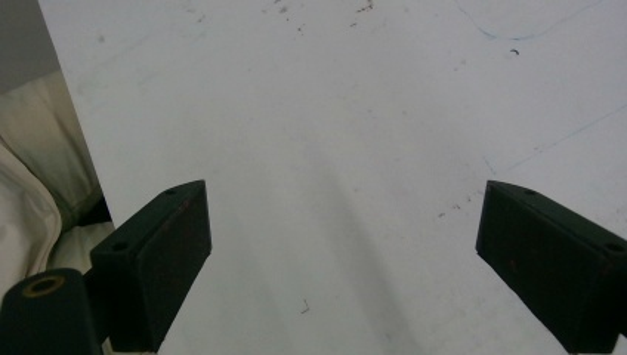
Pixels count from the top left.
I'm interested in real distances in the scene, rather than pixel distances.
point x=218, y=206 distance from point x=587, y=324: 7.9 inches.
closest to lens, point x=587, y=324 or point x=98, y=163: Point x=587, y=324.
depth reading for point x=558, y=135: 8.3 inches.
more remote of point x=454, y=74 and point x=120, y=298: Point x=454, y=74.
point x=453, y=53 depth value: 9.1 inches.
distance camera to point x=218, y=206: 8.8 inches.
